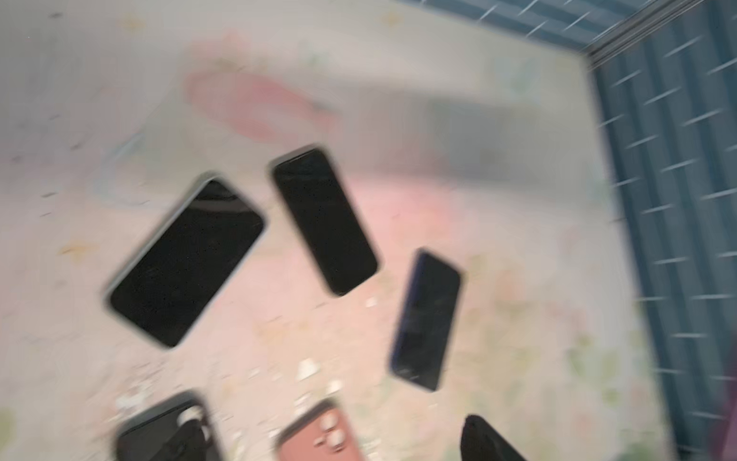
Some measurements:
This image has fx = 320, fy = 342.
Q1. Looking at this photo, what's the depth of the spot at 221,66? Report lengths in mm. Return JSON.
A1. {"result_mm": 334}

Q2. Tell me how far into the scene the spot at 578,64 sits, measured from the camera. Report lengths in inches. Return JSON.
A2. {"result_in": 26.8}

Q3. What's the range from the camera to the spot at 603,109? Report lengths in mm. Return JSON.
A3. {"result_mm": 748}

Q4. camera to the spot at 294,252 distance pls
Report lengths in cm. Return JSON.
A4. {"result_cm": 33.2}

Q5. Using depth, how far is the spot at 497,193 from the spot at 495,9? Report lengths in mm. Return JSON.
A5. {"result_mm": 321}

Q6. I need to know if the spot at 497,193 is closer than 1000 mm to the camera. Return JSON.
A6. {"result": true}

